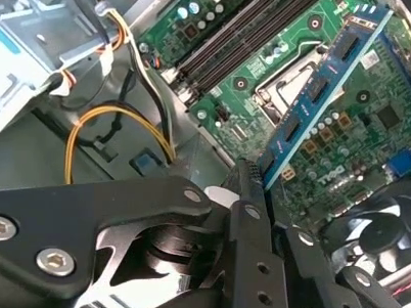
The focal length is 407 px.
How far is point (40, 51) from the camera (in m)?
0.20
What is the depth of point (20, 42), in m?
0.20
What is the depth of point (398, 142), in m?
0.37
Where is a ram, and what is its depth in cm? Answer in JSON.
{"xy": [333, 74], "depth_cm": 14.8}
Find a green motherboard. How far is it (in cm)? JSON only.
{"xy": [390, 125], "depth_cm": 35.7}
